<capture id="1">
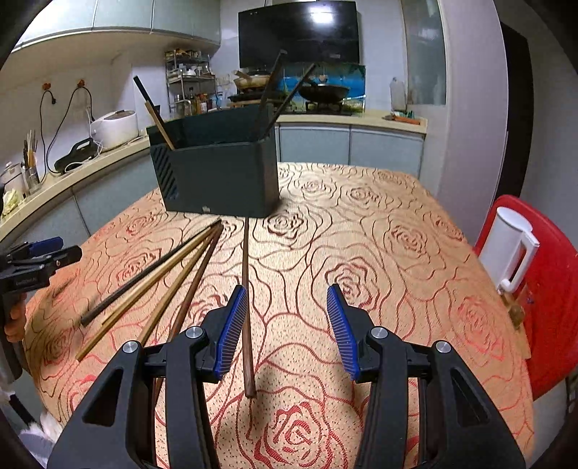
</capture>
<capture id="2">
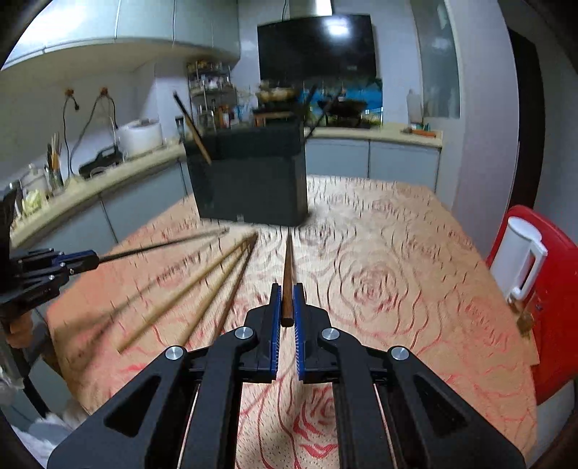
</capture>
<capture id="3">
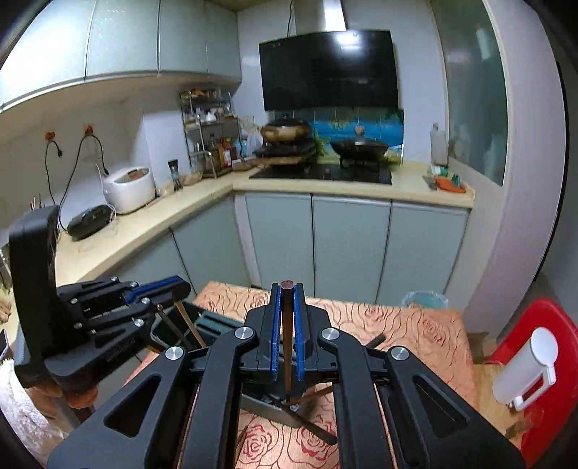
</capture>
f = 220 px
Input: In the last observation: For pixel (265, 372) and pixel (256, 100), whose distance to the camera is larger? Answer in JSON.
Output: {"estimate": "pixel (256, 100)"}
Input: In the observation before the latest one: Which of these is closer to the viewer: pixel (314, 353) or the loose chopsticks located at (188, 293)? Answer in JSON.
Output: {"estimate": "pixel (314, 353)"}
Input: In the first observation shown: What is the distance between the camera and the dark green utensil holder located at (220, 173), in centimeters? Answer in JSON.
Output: {"estimate_cm": 29.8}
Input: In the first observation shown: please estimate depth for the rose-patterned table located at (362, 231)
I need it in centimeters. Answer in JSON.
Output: {"estimate_cm": 28.6}
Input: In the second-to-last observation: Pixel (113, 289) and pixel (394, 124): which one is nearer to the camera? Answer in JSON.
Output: {"estimate": "pixel (113, 289)"}
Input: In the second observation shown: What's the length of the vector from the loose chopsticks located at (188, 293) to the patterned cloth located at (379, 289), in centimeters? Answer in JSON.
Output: {"estimate_cm": 22.4}
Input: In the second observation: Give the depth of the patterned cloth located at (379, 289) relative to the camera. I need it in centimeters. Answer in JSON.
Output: {"estimate_cm": 23.0}
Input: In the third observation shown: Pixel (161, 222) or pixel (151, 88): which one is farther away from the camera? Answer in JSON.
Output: {"estimate": "pixel (151, 88)"}
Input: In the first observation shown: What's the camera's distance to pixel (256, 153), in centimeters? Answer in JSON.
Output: {"estimate_cm": 27.0}
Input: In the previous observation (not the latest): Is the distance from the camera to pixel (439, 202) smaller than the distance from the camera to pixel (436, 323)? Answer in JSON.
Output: {"estimate": false}
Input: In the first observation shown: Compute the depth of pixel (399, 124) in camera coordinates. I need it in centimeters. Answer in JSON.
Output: {"estimate_cm": 87.0}
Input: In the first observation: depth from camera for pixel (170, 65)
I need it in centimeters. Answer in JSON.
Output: {"estimate_cm": 100.9}
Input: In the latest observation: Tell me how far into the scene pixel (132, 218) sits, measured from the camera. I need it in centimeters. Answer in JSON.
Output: {"estimate_cm": 83.4}
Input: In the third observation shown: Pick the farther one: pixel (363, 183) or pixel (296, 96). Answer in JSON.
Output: {"estimate": "pixel (296, 96)"}
